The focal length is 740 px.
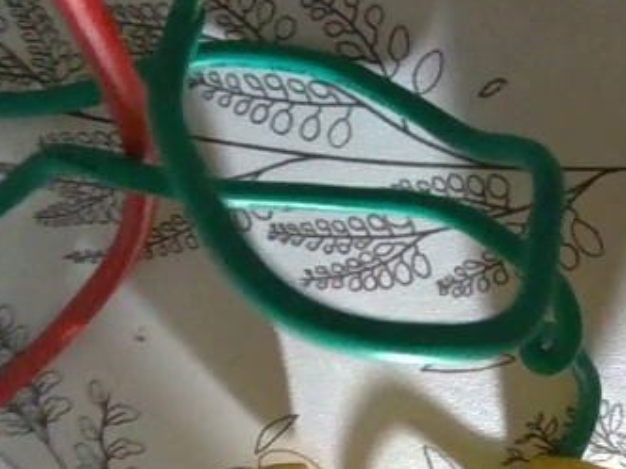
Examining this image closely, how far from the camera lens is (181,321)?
93 millimetres

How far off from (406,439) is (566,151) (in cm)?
4.2

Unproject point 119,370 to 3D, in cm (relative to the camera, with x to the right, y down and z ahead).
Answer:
(-2.4, 1.7, 9.8)

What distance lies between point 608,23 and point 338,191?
3.3 cm

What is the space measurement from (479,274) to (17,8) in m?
0.06

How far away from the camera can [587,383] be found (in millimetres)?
84

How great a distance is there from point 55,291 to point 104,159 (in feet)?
0.07

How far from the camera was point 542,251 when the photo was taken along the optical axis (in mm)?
67

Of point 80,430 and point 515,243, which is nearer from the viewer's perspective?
point 515,243

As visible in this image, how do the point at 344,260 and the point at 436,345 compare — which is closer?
the point at 436,345

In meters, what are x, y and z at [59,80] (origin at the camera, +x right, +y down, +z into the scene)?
(-0.027, -0.017, 0.084)

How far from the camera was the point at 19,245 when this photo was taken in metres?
0.09

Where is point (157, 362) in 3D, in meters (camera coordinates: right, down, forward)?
(-0.019, 0.016, 0.096)

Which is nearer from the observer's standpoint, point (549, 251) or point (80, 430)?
point (549, 251)

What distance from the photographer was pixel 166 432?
0.10 metres

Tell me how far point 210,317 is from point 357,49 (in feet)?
0.12

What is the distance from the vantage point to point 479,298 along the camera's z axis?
8.3cm

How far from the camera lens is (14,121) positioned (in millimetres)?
87

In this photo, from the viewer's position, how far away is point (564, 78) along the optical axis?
72mm

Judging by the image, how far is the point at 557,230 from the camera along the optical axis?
0.227 feet

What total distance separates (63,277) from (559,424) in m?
0.06
